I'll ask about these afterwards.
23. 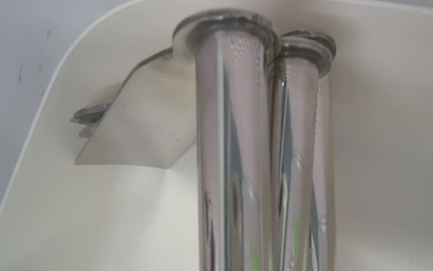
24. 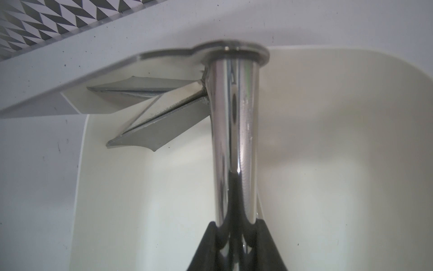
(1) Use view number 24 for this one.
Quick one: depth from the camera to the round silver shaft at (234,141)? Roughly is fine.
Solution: 0.07 metres
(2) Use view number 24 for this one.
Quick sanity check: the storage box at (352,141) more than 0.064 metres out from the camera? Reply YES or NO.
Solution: YES
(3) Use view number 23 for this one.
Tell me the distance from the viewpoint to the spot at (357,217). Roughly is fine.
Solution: 0.17 metres
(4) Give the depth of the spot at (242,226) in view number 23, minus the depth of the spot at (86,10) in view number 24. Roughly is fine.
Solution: -0.18 metres
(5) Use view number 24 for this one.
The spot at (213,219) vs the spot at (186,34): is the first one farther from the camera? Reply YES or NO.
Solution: NO
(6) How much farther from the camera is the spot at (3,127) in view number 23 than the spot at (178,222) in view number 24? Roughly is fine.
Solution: 0.08 metres
